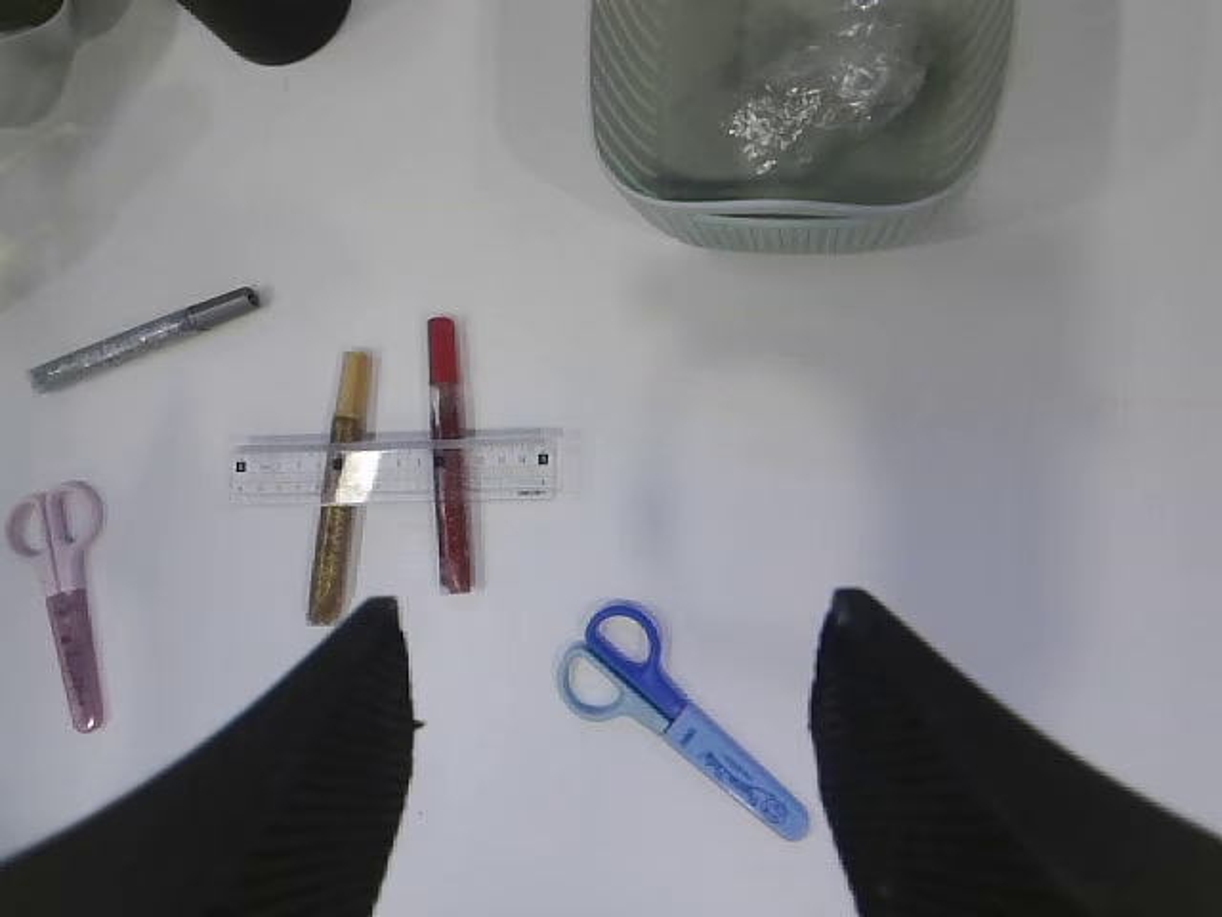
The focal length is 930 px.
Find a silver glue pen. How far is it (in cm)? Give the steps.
Pixel: (193, 319)
Edges: (33, 383), (259, 294)
Apparent span = √((259 − 33)² + (383 − 294)²) = 243 px
Actual span ≈ 13.1 cm
Distance = focal length × actual span ÷ apparent span = 930 × 13.1 ÷ 243 = 50.1 cm
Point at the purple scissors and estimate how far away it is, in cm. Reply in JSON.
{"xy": [44, 539], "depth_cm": 48.2}
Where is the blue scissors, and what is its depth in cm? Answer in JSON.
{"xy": [652, 698], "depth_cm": 40.8}
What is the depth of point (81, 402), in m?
0.50
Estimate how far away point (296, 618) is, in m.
0.45
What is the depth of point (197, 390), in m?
0.48
